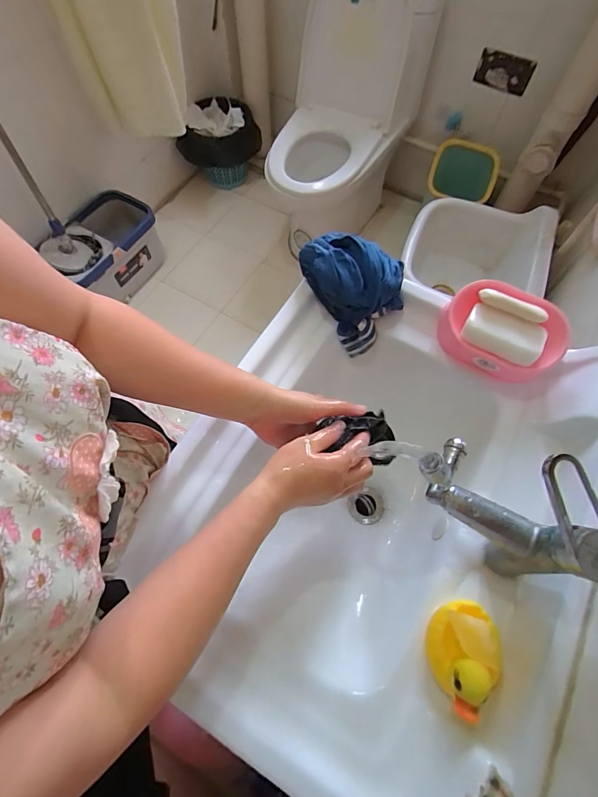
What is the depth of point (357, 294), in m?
0.522
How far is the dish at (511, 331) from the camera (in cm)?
53.1
